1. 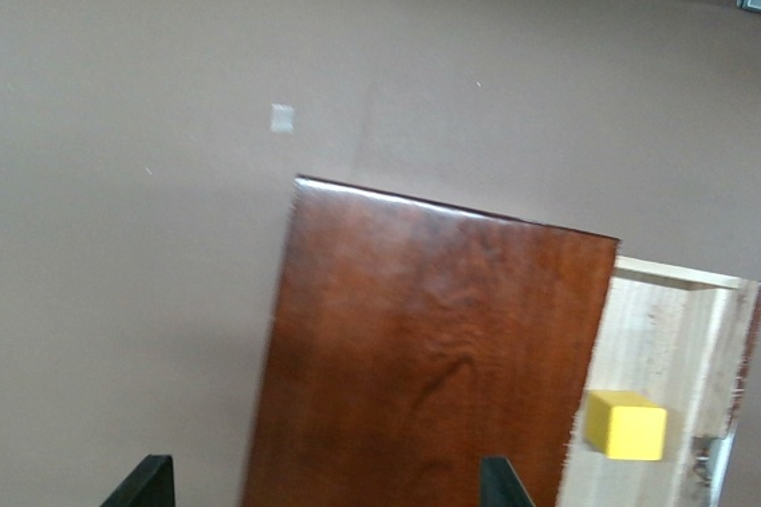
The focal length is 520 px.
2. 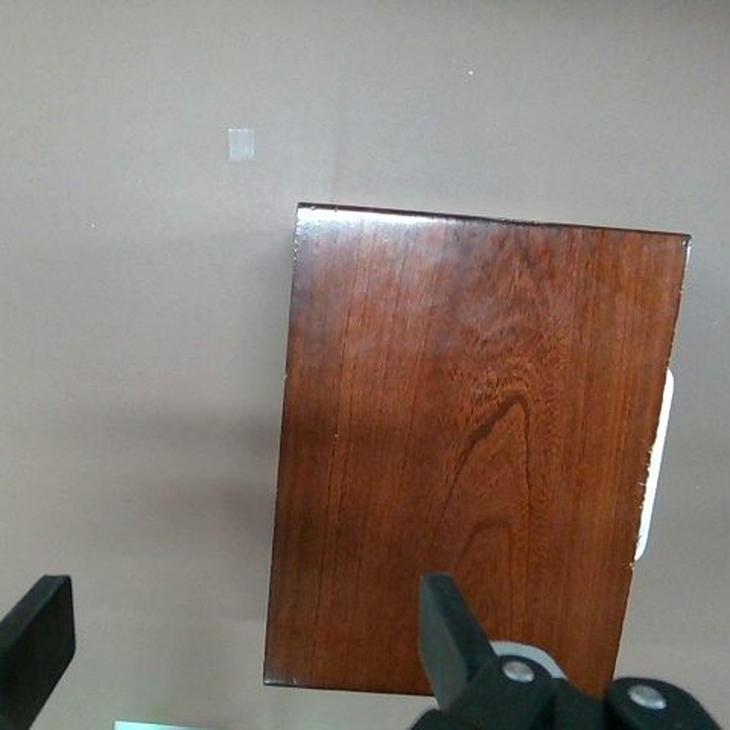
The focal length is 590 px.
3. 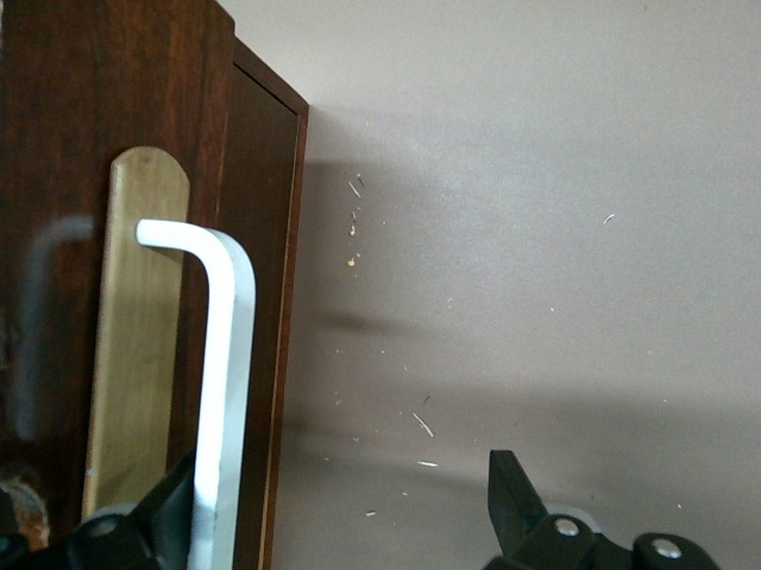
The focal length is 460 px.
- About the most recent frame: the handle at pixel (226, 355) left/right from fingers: left by 1 in
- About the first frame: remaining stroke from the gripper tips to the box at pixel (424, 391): 10 in
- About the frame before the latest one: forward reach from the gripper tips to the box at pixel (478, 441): 9 in
